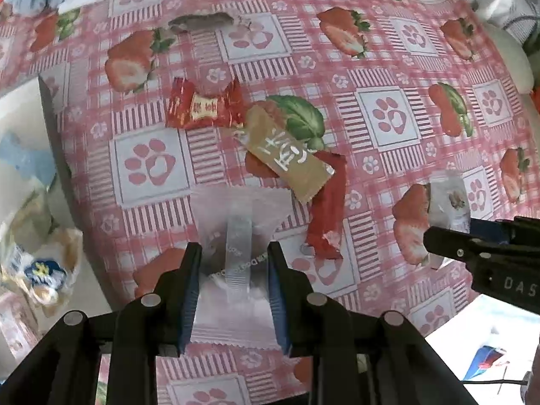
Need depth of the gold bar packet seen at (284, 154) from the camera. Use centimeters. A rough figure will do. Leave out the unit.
21
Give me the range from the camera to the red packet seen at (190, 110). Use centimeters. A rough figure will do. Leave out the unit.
21
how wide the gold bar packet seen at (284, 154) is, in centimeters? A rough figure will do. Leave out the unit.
3
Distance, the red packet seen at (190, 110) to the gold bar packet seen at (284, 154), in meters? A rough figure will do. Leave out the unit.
0.09
